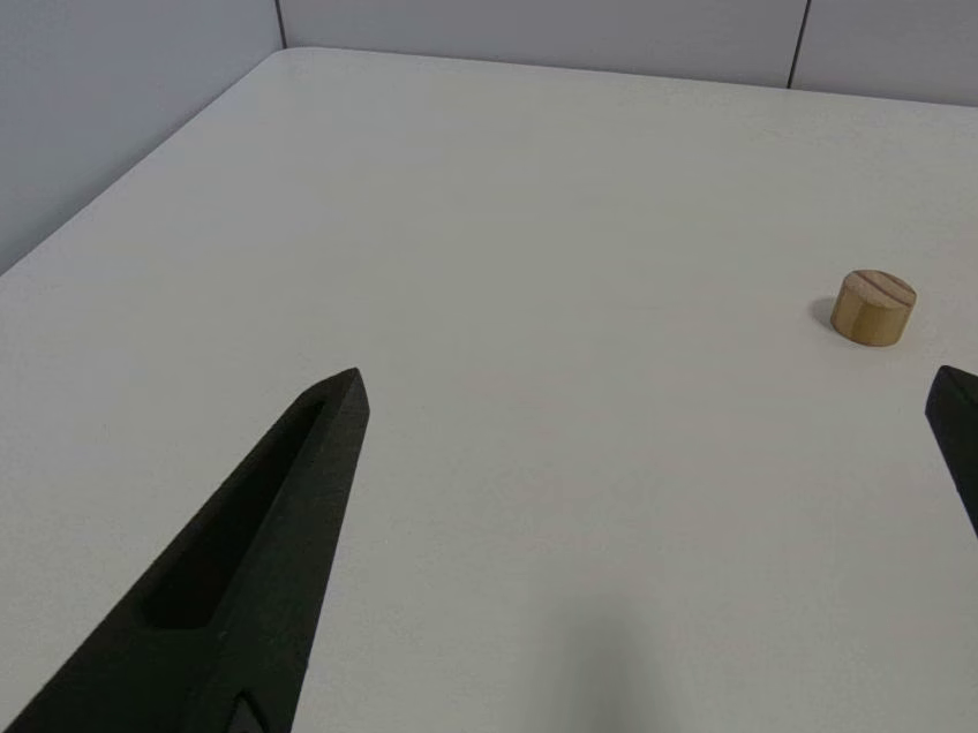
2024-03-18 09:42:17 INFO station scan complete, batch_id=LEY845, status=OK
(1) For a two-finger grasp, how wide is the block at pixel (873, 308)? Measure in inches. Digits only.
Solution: 1.2
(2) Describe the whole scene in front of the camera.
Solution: A mostly empty, off-white surface is bordered at the back and left by pale grey panels. A small, round wooden piece sits on the right side of the surface. Two dark gripper fingers reach in from the lower left and the right edge.
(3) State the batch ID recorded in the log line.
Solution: LEY845
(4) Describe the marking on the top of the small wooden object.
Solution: A darker brown stripe runs across its top.
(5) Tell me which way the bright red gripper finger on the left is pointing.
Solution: The left gripper finger is not bright red but dark, nearly black, and it points up and to the right.
